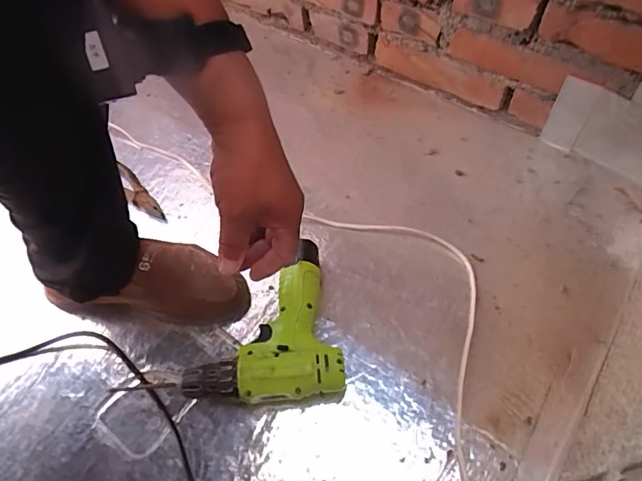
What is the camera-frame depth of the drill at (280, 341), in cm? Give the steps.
Edges: (181, 375), (346, 375)
Actual size across the line of sight ≈ 19.6 cm
Size in the image = 346 - 181 = 165 px
Focal length ≈ 460 px
Depth = focal length · actual size / size in the image = 460 · 19.6 / 165 = 54.6 cm
